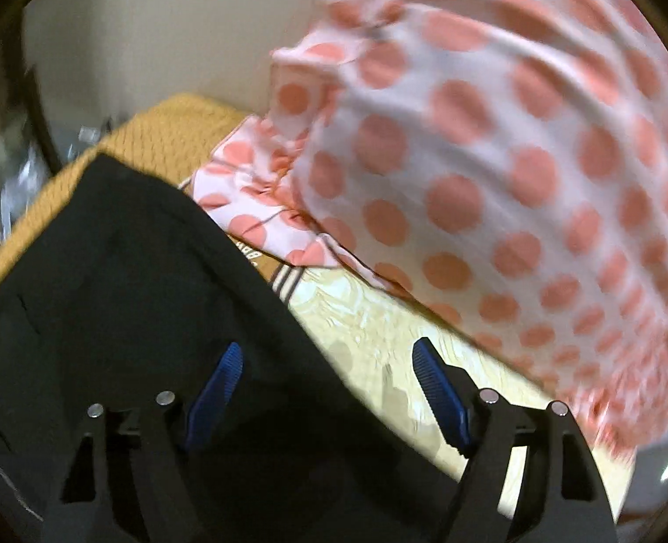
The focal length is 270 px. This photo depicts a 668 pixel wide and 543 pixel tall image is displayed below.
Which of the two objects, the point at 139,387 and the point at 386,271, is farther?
the point at 386,271

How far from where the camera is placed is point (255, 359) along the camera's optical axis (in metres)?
0.130

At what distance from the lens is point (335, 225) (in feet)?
0.522

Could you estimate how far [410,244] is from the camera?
5.32 inches

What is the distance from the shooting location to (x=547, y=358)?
14.4 cm

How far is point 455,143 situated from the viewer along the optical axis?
0.093 meters

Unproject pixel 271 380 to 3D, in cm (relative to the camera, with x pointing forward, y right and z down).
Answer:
(12.8, -3.2, 5.6)

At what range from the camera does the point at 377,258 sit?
0.157 metres

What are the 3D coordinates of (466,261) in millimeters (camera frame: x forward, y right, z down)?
(125, 67, -5)

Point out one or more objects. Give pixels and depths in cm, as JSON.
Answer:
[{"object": "black pants", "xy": [124, 286], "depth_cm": 11.2}, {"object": "cream patterned bedsheet", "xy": [374, 330], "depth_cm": 16.2}, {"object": "mustard knitted cloth", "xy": [172, 123], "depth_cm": 19.2}, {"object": "polka-dot pillow", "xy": [484, 163], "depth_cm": 9.3}]

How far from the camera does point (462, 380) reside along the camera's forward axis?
80mm

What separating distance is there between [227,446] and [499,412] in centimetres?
11.7

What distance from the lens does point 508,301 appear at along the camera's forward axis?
128 mm

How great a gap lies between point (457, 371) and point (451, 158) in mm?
84

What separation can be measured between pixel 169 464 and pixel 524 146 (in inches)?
6.16

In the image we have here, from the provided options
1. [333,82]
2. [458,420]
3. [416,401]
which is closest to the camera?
[458,420]

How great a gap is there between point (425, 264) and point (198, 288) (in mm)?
123

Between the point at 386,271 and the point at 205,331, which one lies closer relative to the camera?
the point at 205,331
